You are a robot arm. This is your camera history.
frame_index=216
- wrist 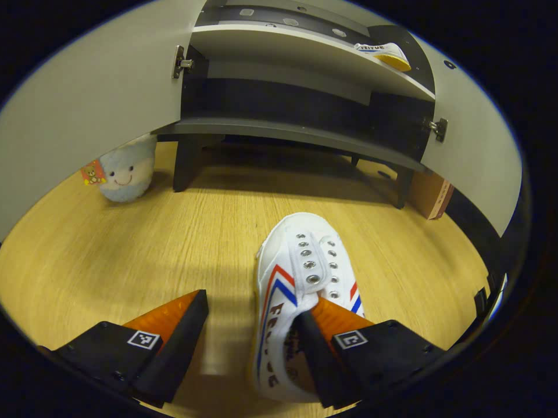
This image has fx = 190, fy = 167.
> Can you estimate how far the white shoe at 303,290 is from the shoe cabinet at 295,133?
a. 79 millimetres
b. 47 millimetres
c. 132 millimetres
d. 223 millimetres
d
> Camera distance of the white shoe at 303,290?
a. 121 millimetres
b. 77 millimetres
a
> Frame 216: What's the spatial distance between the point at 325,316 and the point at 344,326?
18 millimetres.
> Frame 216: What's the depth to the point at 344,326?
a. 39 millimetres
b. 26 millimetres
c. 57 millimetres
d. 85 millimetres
d
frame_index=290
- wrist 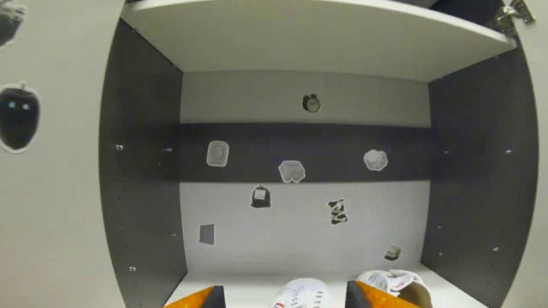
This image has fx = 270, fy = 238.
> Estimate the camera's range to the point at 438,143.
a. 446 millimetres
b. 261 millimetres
a
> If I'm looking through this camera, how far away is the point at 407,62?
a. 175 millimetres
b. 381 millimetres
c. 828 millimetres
b
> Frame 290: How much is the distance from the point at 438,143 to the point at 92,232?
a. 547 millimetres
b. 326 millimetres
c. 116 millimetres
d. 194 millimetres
a
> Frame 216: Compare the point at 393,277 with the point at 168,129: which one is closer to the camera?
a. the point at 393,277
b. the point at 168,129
b
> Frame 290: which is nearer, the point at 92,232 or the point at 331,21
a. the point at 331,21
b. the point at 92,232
b
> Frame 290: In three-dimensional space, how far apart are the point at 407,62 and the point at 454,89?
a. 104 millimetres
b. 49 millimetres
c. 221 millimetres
a
